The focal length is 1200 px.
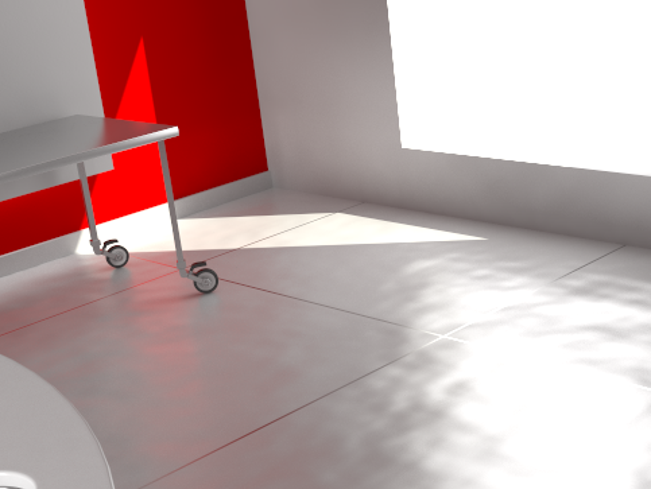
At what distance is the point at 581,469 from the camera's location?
3071 mm

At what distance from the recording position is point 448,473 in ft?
10.3

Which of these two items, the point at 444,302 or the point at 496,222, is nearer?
the point at 444,302

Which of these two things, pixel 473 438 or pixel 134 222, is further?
pixel 134 222

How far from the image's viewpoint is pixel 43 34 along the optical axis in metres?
5.01

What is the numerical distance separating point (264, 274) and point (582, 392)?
5.87 feet

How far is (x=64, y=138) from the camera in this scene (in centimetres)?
462

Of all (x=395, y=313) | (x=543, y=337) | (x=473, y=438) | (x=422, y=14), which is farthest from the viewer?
(x=422, y=14)

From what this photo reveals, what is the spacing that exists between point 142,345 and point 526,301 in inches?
54.9

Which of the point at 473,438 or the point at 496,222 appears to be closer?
the point at 473,438

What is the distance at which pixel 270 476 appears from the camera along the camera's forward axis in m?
3.25

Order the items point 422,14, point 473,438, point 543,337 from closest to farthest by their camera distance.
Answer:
point 473,438, point 543,337, point 422,14

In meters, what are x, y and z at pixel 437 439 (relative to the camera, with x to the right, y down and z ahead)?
(0.31, 0.55, 3.33)

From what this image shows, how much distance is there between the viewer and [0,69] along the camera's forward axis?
4.90 meters

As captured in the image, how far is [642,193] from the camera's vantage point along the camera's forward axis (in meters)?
4.63

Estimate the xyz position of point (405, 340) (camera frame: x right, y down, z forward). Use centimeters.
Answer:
(27, 33, 407)

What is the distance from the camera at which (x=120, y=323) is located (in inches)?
180

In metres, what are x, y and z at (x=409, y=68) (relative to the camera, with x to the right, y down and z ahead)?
(0.39, -0.81, 5.50)

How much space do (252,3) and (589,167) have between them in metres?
2.08

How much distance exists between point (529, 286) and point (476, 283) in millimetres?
210

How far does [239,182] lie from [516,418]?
3058mm

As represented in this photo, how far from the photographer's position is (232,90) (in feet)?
20.0

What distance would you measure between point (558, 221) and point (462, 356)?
1.30 m
